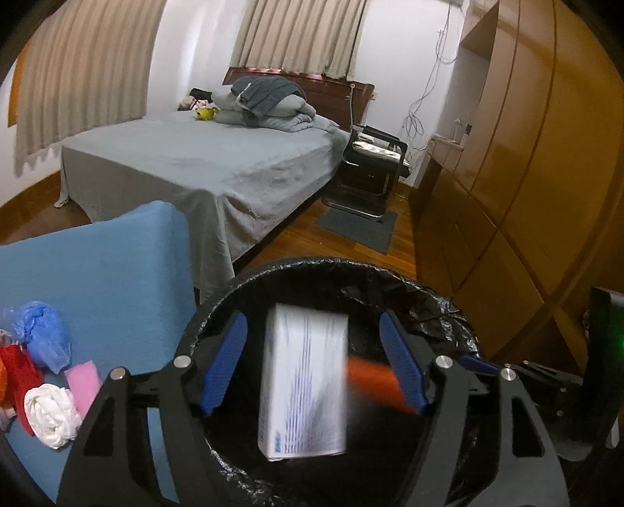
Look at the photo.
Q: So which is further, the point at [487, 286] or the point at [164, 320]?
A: the point at [487, 286]
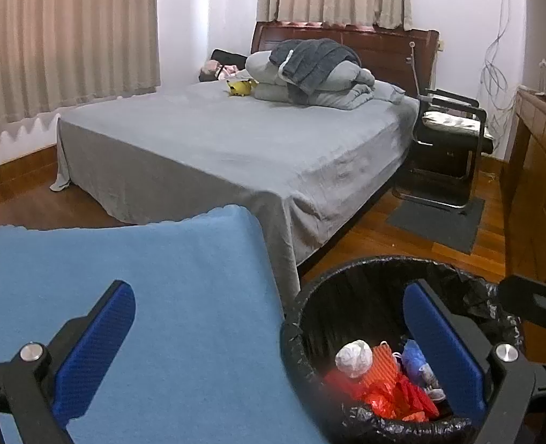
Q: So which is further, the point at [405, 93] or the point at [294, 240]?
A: the point at [405, 93]
